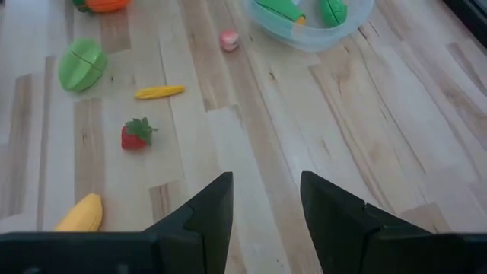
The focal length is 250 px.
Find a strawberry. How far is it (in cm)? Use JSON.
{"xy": [138, 130], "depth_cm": 29.4}
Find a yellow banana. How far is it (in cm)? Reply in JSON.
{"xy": [154, 92], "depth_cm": 33.9}
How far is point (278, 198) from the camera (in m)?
0.282
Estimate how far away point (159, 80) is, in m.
0.355
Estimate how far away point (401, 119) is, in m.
0.313
